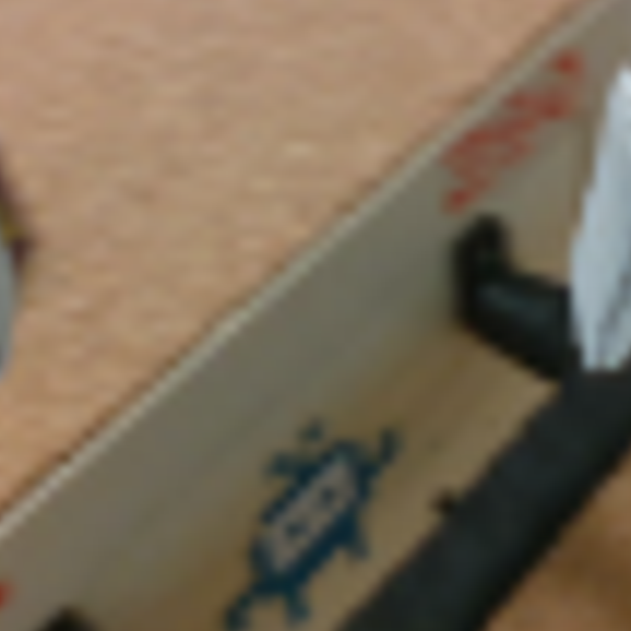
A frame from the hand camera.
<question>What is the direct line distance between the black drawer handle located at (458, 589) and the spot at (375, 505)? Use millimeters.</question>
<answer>roughly 92 mm</answer>
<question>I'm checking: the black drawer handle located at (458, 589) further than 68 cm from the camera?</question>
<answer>nope</answer>
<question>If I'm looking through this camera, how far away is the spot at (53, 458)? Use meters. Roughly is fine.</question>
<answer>roughly 0.31 m</answer>
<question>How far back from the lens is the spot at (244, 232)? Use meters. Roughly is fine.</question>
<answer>roughly 0.36 m</answer>
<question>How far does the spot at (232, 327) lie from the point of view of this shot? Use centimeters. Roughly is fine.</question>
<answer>roughly 34 cm</answer>
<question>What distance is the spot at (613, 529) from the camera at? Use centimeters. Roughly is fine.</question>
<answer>roughly 56 cm</answer>
